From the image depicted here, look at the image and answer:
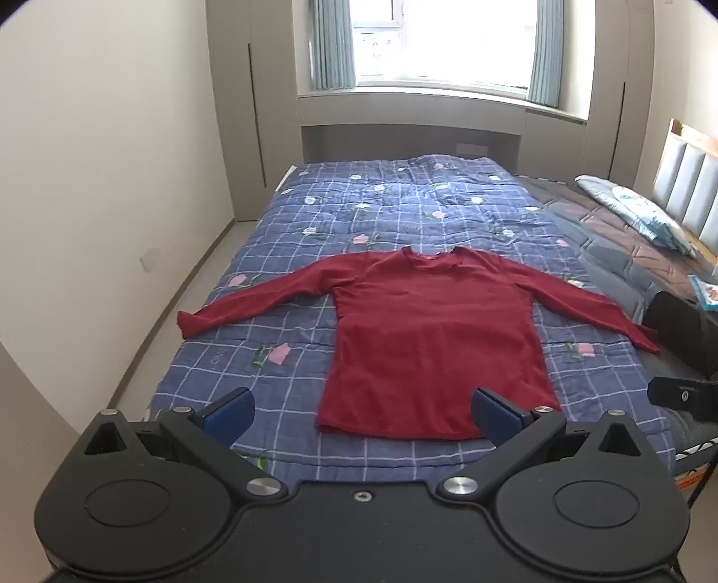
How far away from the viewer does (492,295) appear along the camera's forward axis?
26.92 inches

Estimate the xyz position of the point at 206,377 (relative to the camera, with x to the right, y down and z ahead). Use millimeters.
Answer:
(-282, 125, 549)

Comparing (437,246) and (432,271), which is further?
(437,246)

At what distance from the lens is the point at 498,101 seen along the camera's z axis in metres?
1.595

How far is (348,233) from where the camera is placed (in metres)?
0.943

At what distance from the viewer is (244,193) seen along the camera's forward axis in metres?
2.126

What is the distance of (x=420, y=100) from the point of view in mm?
1659

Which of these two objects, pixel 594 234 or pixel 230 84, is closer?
pixel 594 234

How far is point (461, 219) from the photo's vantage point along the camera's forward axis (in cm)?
97.5

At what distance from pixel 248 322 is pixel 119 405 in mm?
963

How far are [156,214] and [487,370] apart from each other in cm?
158.1

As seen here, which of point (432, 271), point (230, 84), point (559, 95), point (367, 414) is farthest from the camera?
point (559, 95)

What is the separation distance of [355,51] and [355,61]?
0.259 m

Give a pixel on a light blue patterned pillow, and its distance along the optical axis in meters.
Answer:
(637, 211), 1.067 meters

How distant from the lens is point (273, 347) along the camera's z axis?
60.9cm

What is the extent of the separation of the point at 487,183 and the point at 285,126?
129.4 cm

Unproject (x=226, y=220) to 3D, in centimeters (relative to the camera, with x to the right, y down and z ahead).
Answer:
(-93.6, -60.1, 211.1)

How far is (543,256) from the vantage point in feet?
2.694

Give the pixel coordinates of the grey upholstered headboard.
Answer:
(691, 189)
